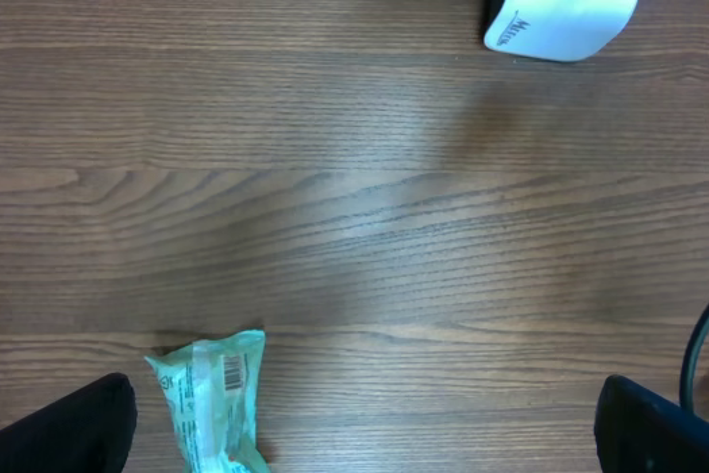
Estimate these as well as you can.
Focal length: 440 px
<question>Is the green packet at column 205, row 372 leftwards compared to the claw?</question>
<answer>Yes</answer>
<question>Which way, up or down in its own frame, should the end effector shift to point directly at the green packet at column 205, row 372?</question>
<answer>down</answer>
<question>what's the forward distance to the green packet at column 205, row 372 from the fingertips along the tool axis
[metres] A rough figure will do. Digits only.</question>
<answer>0.17</answer>
